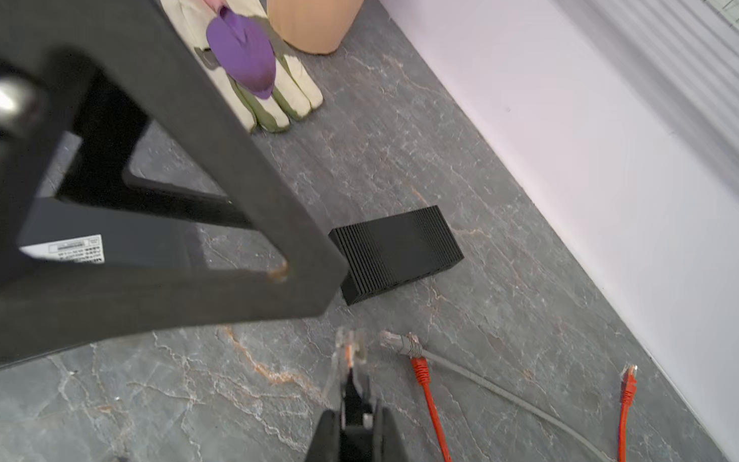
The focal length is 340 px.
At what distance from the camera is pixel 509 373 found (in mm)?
368

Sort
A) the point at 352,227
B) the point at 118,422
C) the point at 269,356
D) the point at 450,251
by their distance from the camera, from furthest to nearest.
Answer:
the point at 450,251, the point at 352,227, the point at 269,356, the point at 118,422

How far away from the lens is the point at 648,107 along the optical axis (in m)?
0.426

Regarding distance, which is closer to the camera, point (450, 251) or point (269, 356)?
point (269, 356)

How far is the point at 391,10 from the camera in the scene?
62.1 centimetres

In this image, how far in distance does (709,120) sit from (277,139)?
478 mm

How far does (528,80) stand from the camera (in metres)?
0.506

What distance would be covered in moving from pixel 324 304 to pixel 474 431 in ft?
1.006

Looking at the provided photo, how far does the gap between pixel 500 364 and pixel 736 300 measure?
301 millimetres

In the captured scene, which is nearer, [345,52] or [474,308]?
[474,308]

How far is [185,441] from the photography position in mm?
228

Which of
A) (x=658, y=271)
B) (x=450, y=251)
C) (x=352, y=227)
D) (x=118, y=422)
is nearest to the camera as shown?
(x=118, y=422)

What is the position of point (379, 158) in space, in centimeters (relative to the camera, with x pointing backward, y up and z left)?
(-43.4, 8.6, -1.1)

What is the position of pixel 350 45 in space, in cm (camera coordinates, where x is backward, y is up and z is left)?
(-51.9, 26.4, 3.1)

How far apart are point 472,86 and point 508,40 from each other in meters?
0.078

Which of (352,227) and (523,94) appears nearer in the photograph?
(352,227)

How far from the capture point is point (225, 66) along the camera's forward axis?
1.242 ft

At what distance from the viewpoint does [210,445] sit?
23.3 cm

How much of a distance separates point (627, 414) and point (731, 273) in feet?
0.646

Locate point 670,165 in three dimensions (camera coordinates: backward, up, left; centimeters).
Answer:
(-42.7, 7.3, -35.9)

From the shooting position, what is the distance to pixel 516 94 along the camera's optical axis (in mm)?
523

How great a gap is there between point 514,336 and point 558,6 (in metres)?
0.398

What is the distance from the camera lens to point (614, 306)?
0.502m
